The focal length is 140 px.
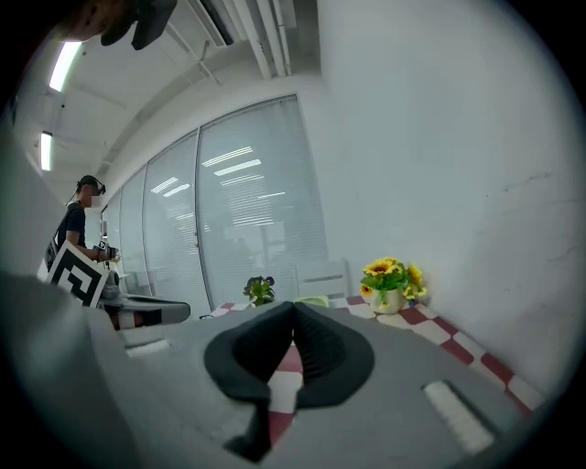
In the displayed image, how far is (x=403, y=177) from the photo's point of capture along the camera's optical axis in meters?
0.36

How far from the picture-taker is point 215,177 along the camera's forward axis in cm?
103.5

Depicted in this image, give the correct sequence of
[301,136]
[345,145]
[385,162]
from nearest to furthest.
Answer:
[385,162] < [345,145] < [301,136]

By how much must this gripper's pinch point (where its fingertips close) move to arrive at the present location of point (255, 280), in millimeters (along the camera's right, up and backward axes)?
(-123, -105, -342)

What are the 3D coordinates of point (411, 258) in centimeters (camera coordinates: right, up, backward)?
(38.9, -8.1, -37.5)

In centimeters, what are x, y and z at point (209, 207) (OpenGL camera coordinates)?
(-71.3, 22.7, -104.6)

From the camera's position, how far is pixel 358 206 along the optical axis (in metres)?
0.87

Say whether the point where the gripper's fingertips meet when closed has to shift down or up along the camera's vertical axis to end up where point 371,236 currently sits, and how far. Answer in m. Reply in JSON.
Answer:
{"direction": "up", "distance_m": 0.040}

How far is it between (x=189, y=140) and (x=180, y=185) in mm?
510

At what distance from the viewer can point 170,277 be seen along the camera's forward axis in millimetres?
1123

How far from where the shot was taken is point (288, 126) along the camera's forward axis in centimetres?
94.5

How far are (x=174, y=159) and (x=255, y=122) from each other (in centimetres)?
98.9

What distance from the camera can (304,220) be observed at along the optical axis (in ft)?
3.10

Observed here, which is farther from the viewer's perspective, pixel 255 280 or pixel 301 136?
pixel 301 136

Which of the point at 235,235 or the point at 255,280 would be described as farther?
the point at 235,235

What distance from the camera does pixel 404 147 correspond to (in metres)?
0.32

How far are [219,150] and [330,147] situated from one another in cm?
94.7

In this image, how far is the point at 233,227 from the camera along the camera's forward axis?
1.02m

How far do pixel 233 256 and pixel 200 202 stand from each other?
561 millimetres

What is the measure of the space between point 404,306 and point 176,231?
5.525 feet

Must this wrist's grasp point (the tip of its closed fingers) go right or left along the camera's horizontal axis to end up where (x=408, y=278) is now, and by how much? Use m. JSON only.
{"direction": "right", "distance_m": 0.332}

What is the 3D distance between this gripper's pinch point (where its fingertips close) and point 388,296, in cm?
36.9

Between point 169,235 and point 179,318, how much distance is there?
57.56 inches

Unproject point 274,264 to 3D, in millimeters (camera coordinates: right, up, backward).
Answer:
(-143, -215, -978)

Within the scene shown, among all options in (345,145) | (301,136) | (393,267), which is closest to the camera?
(393,267)

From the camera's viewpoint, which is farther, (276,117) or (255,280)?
(276,117)

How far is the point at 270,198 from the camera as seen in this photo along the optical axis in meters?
0.97
